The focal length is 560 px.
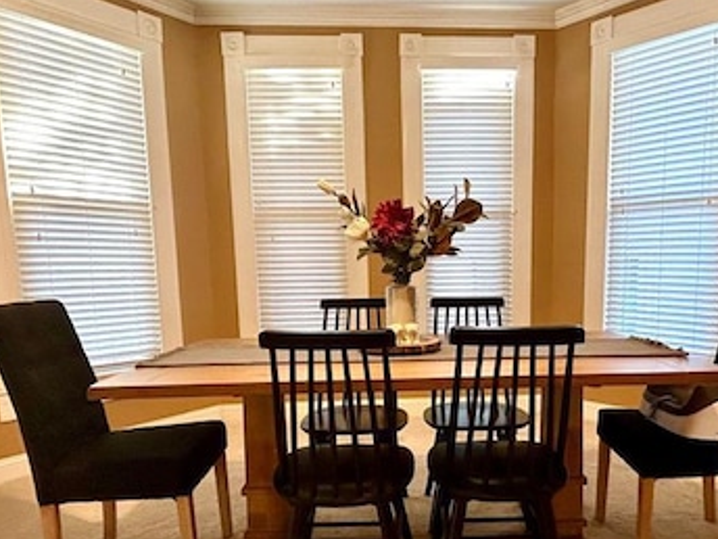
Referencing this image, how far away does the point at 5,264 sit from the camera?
321cm

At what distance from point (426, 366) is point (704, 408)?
1.03 metres

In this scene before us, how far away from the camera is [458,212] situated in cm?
216

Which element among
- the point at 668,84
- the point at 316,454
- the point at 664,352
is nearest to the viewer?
the point at 316,454

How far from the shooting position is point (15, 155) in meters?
3.31

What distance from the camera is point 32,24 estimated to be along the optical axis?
342cm

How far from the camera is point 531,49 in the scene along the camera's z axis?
4.04 meters

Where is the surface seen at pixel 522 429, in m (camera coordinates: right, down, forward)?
(0.79, 0.77, 2.54)

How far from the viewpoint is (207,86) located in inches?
166

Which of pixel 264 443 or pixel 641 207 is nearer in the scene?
pixel 264 443

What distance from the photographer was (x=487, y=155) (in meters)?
4.12

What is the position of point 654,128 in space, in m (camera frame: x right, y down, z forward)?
(1.91, -0.89, 3.52)

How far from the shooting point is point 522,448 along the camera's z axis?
1737mm

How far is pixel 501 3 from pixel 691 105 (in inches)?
57.1

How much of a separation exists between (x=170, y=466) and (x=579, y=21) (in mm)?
3766

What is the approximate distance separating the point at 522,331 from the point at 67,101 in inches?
122

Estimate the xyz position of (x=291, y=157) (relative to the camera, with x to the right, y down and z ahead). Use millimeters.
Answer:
(-448, -766, 4203)

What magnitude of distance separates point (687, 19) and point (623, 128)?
2.25ft

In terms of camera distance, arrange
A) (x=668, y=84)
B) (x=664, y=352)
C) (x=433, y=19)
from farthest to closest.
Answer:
(x=433, y=19) > (x=668, y=84) > (x=664, y=352)

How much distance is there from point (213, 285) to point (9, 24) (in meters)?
1.83

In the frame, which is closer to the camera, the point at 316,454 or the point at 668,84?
the point at 316,454

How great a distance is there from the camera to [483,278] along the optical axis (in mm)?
4157

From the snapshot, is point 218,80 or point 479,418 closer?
point 479,418
